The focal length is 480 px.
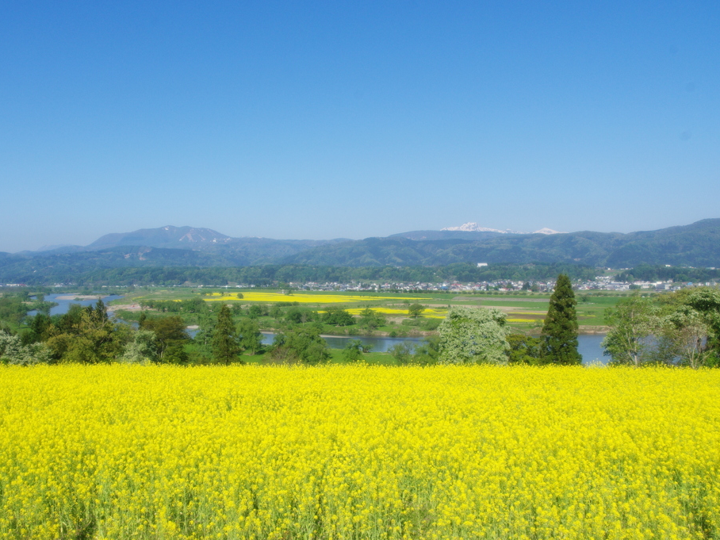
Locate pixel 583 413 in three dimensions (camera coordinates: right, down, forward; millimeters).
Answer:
(4053, 2610, 8598)

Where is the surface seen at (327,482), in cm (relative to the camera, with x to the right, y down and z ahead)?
(-41, 266, 600)

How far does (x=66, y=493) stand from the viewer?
604 centimetres

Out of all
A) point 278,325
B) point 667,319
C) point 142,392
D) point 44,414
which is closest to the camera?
point 44,414

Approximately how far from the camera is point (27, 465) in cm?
663

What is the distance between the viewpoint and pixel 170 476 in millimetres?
6324

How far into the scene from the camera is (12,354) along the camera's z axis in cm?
2898

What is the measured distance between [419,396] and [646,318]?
24244 mm

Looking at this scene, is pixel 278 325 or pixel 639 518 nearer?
pixel 639 518

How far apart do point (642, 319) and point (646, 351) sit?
6.66ft

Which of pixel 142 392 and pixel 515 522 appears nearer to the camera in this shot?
pixel 515 522

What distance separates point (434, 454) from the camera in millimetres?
6715

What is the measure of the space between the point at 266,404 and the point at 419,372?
522 centimetres

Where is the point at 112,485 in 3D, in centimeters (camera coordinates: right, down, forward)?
(-311, 272, 609)

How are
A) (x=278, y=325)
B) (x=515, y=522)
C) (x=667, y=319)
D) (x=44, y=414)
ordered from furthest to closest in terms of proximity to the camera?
1. (x=278, y=325)
2. (x=667, y=319)
3. (x=44, y=414)
4. (x=515, y=522)

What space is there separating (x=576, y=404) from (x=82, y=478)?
27.4 feet

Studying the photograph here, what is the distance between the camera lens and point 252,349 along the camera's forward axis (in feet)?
175

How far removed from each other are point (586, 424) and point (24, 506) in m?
7.98

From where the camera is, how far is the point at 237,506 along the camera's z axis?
5.66m

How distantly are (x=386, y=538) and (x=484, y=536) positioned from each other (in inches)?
43.0

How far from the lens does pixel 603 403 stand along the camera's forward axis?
9393 mm

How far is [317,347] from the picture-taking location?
4425cm

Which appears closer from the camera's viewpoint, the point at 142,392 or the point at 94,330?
the point at 142,392
